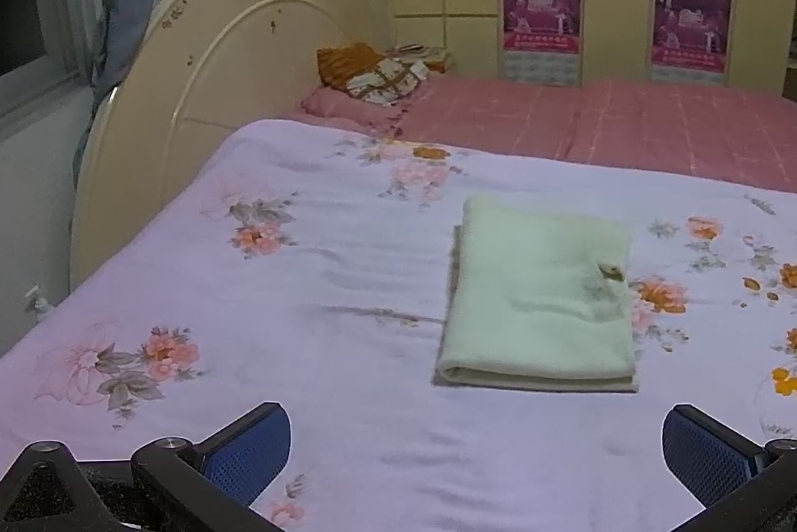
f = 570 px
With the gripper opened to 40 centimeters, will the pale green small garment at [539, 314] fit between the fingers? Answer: yes
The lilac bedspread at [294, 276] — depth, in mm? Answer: 655
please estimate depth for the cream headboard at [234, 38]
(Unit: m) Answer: 1.499
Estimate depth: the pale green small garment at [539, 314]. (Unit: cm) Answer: 56.9
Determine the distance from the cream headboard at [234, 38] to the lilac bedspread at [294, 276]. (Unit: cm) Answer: 121.5
